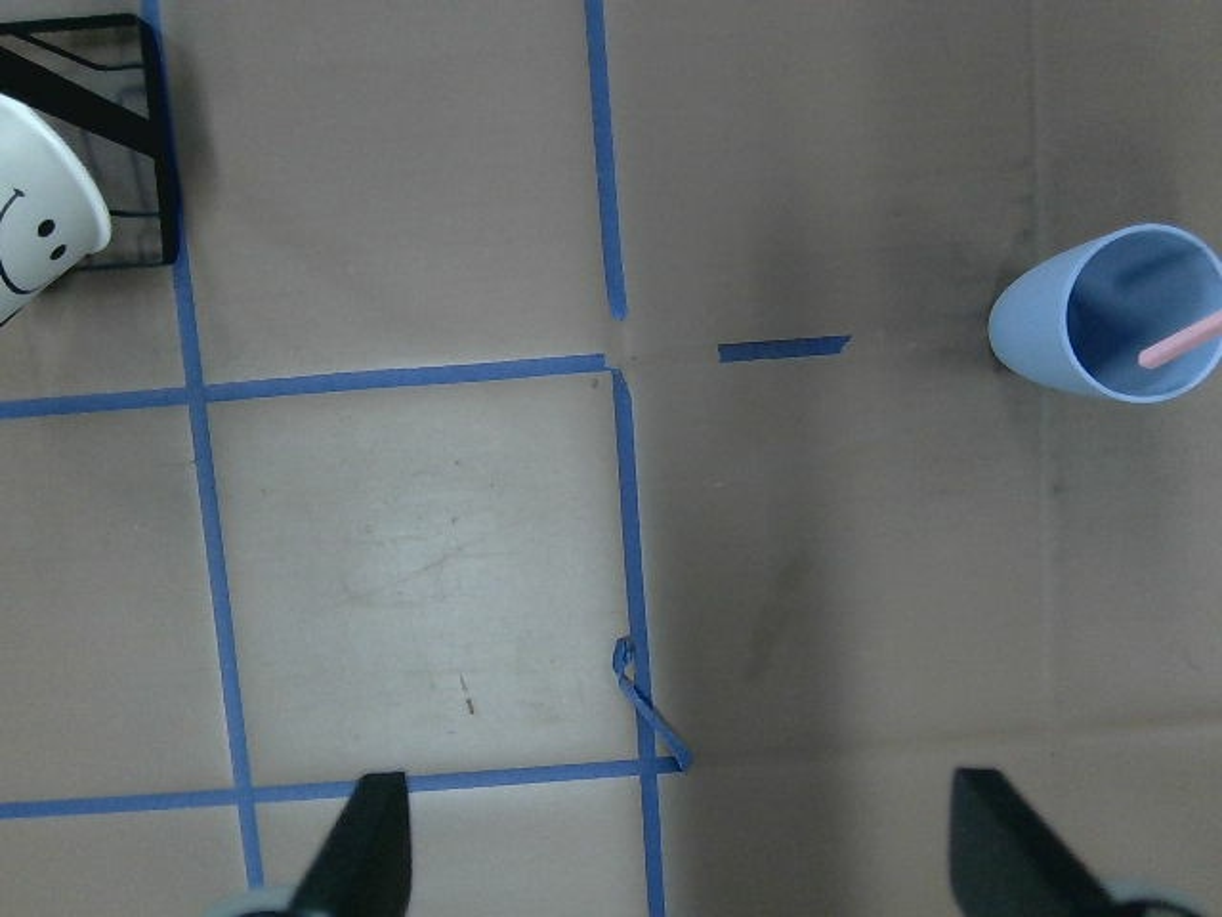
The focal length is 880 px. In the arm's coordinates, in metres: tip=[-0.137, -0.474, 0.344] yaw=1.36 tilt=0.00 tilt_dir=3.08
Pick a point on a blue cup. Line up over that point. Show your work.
Blue cup: pixel (1089, 325)
Spot straight below the gripper: (638, 500)
Gap right in the picture ≈ 0.249 m
Gap up in the picture ≈ 0.095 m
Picture right, in the arm's axes = (cos(yaw), sin(yaw)) = (cos(1.36), sin(1.36)) = (0.209, 0.978)
Picture up, in the arm's axes = (-sin(yaw), cos(yaw)) = (-0.978, 0.209)
Move = gap right × picture right + gap up × picture up = 0.249 × (0.209, 0.978) + 0.095 × (-0.978, 0.209) = (-0.041, 0.263) m
Target = tip + move = (-0.137, -0.474) + (-0.041, 0.263) = (-0.178, -0.211) m
Length of the move = √((-0.041)² + 0.263²) = 0.266 m
Lined up before moving (within 0.02 m)? 0.266 ≥ 0.02, so no
